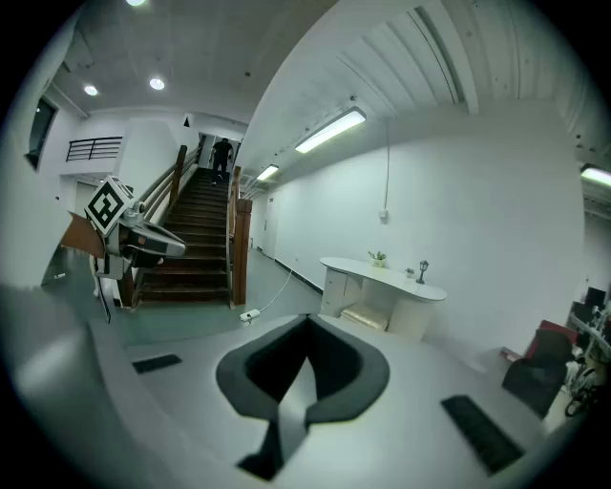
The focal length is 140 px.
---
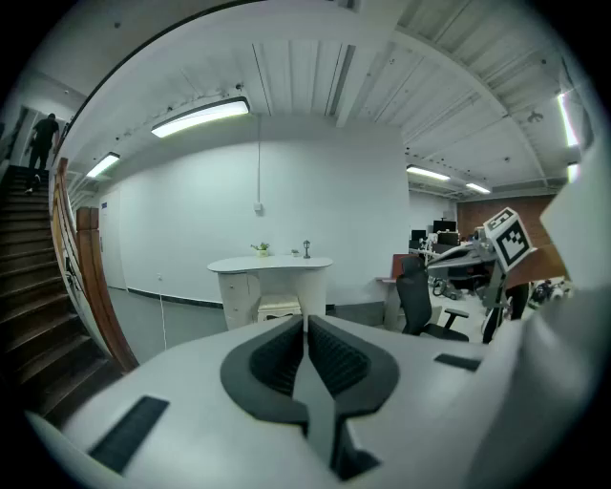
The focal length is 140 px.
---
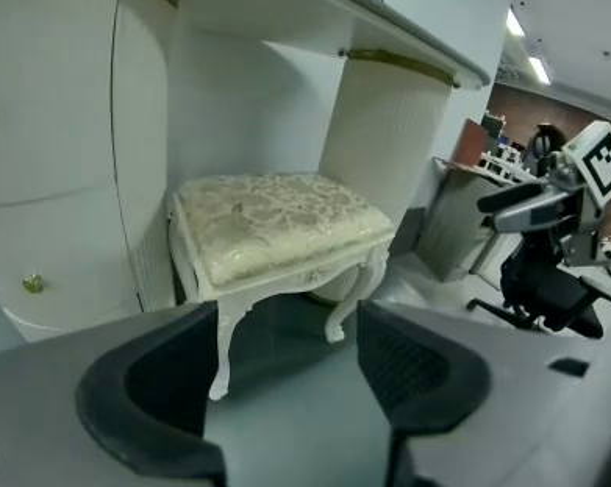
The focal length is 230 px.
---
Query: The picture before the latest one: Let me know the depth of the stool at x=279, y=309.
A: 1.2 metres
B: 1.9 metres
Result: A
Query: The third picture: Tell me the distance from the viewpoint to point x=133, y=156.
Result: 0.3 metres
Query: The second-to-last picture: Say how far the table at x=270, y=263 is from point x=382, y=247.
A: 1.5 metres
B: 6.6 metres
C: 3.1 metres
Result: A
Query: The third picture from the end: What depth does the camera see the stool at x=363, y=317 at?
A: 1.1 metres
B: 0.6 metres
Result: A
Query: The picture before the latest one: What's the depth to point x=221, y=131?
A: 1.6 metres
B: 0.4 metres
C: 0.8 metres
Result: A
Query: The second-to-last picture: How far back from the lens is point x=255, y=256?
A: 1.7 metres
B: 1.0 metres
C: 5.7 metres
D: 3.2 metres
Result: A
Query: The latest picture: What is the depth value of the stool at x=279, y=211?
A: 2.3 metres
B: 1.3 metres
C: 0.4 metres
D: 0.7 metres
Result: C
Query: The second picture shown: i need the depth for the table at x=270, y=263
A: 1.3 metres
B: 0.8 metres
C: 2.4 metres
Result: A
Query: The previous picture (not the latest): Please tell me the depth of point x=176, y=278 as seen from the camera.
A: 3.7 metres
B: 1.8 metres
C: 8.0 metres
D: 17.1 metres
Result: B
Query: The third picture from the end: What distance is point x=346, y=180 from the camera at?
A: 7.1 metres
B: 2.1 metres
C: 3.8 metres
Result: B
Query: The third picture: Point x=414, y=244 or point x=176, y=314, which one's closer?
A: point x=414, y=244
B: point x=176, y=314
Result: B
